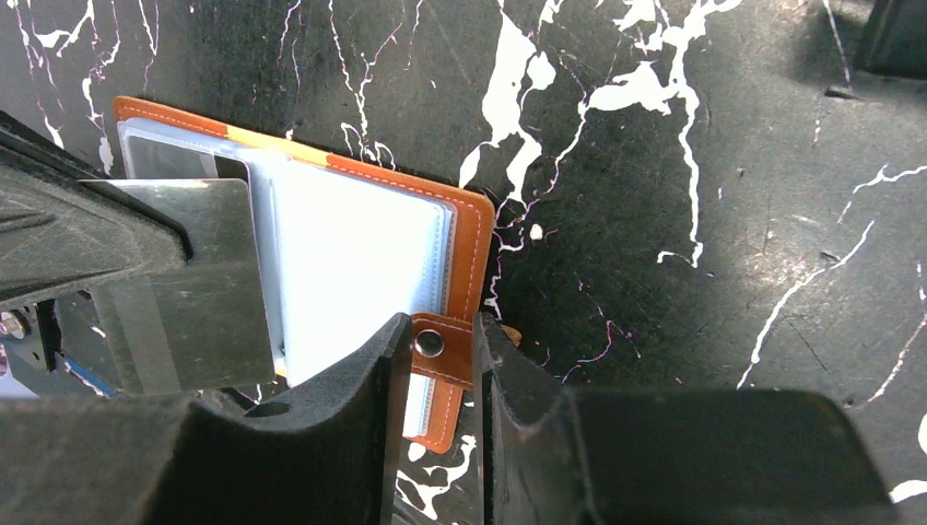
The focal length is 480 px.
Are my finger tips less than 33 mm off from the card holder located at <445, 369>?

yes

